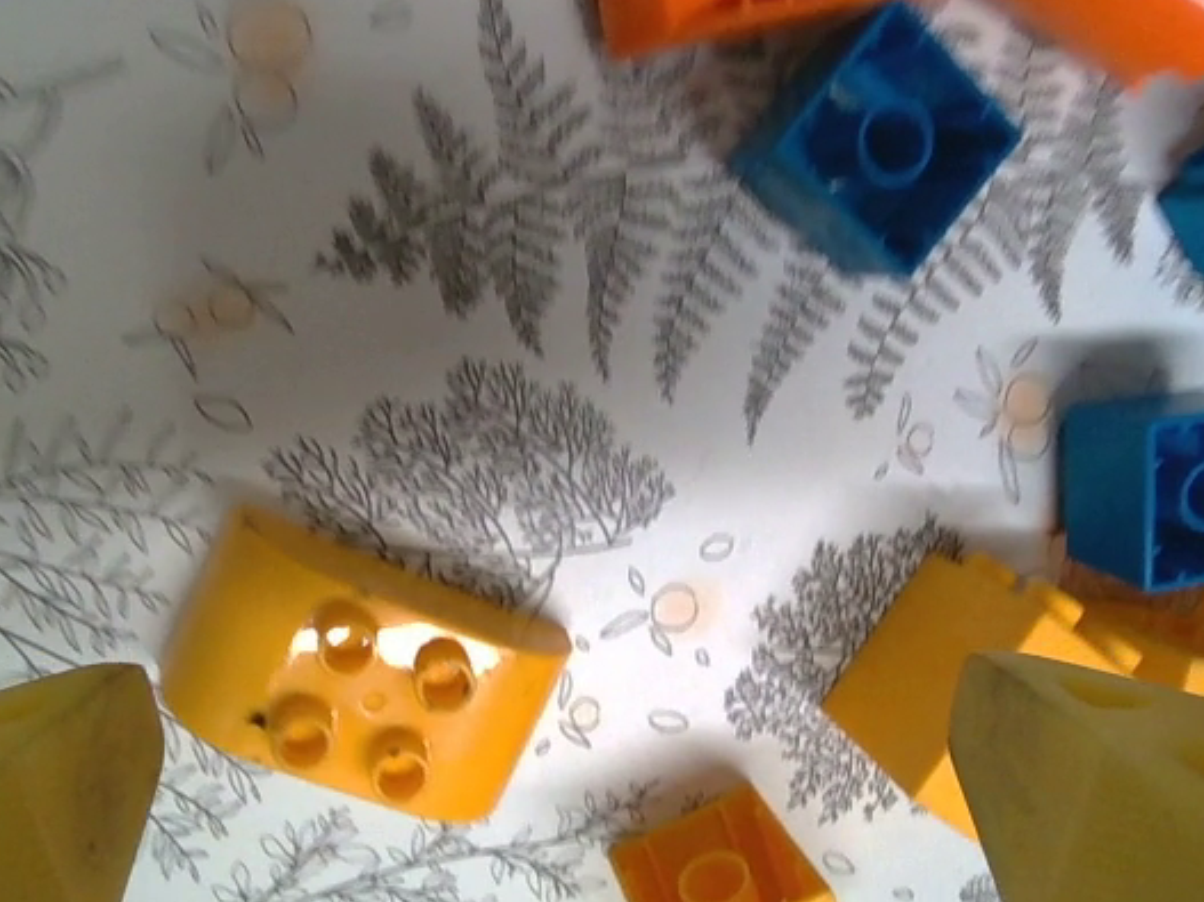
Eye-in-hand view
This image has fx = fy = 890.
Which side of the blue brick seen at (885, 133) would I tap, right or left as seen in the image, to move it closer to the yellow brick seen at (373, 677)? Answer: Right
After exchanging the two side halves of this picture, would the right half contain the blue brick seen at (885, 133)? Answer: No
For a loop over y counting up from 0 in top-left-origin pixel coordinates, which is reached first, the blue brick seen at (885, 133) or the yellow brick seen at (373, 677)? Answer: The blue brick
